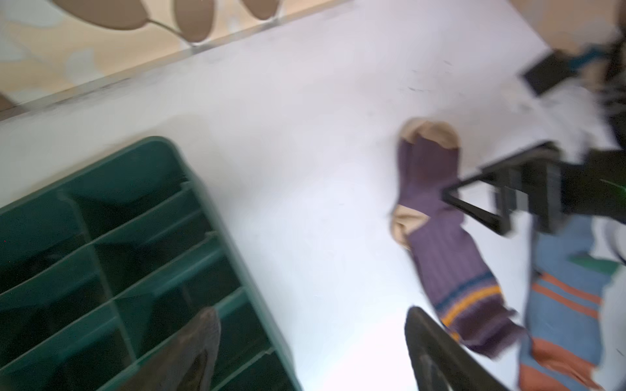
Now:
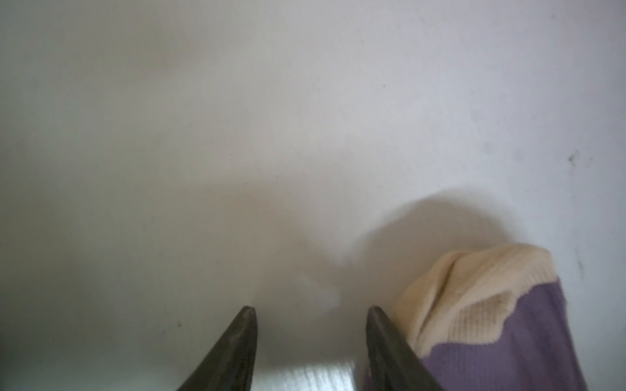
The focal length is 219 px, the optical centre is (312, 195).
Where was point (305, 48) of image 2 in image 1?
[285, 96]
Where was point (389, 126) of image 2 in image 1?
[312, 112]
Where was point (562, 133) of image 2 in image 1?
[363, 107]
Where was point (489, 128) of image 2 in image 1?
[342, 109]
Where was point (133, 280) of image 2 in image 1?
[244, 163]
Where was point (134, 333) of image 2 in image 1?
[246, 177]
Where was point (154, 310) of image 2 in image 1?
[251, 170]
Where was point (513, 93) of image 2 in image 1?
[347, 99]
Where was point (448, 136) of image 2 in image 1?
[330, 112]
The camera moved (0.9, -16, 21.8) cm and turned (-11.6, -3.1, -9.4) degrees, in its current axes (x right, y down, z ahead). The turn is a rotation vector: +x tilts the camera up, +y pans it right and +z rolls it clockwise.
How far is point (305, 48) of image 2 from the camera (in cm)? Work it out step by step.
Same point in image 1: (285, 96)
Lens distortion: small, but non-square pixels can throw off triangulation
Depth ~ 10.4 cm
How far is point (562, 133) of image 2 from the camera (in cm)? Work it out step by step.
Same point in image 1: (363, 107)
Lens distortion: small
Without the rotation = (363, 107) rotated by (11.6, 3.1, 9.4) degrees = (401, 61)
Disparity in x = 401 - 562 = -161 px
Pixels from centre = 401 - 312 = 89 px
Depth = (focal length * move right - pixels from centre * move ahead) / disparity = (219 * 0.9 - 89 * 21.8) / (-161) = (197.1 - 1940.2) / (-161) = -1743.1 / (-161) = 10.8 cm
